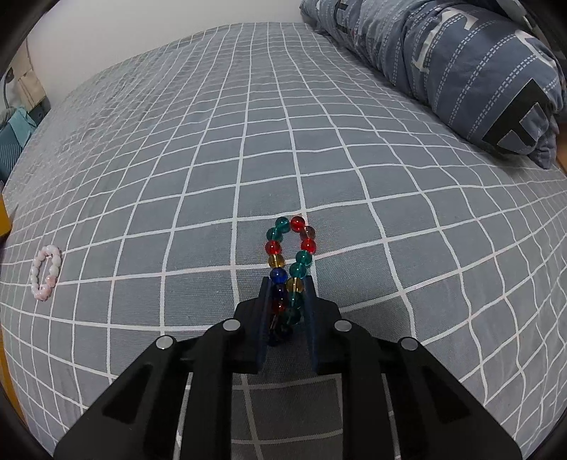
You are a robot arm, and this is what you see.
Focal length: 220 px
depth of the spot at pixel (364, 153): 7 in
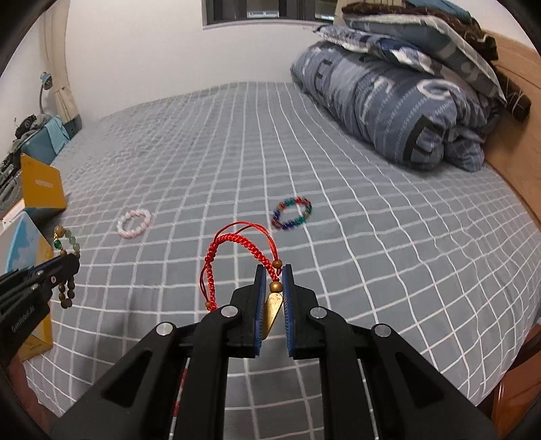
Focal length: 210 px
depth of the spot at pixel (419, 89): 11 in
